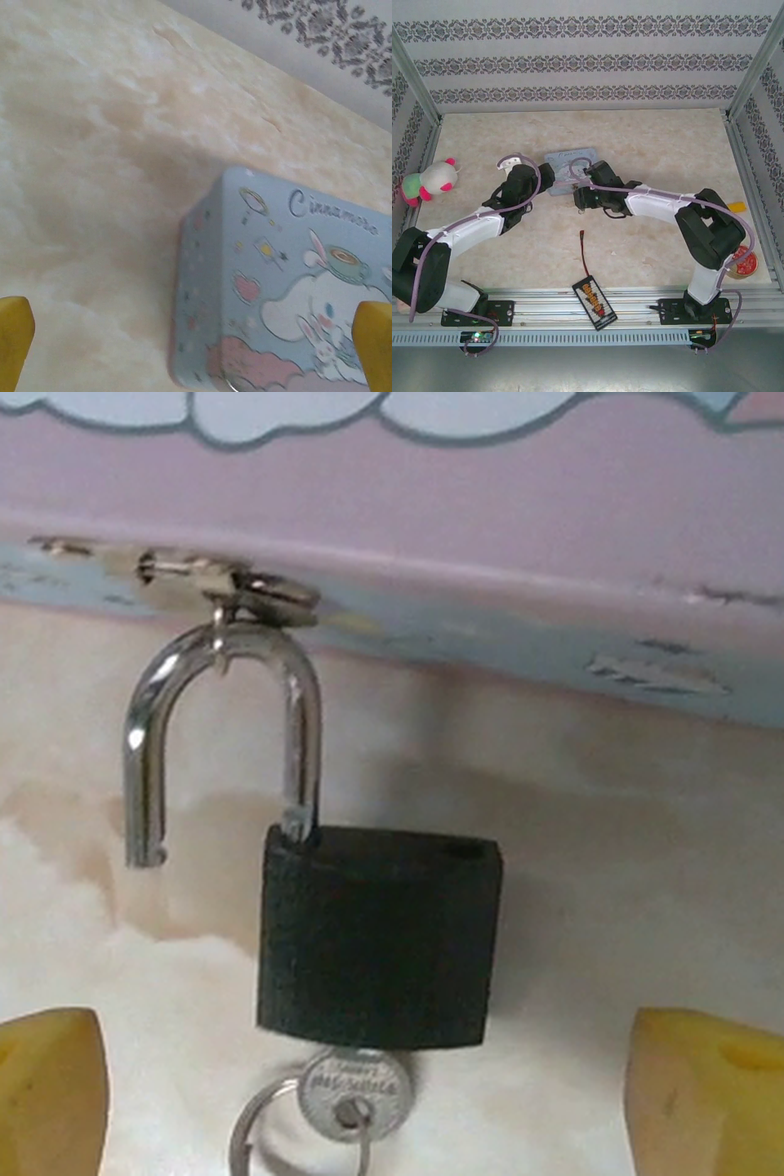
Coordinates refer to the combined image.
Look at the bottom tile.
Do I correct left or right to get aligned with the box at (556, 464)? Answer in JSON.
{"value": "right"}
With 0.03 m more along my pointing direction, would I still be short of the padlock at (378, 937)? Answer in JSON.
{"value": false}
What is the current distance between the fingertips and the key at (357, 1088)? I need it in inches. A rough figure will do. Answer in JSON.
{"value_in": 2}
